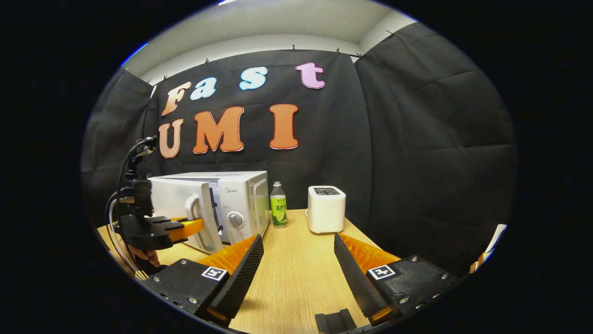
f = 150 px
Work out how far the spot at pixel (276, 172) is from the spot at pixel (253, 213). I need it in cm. 43.9 centimeters.
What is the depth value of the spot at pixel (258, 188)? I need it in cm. 44.5 centimeters.
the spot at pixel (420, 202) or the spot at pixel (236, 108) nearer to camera The spot at pixel (420, 202).
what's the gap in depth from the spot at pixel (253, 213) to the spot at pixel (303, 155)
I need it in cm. 42.3 centimeters.
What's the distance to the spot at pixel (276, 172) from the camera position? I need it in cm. 80.0 centimeters.
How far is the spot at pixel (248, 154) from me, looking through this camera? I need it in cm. 78.7 centimeters.
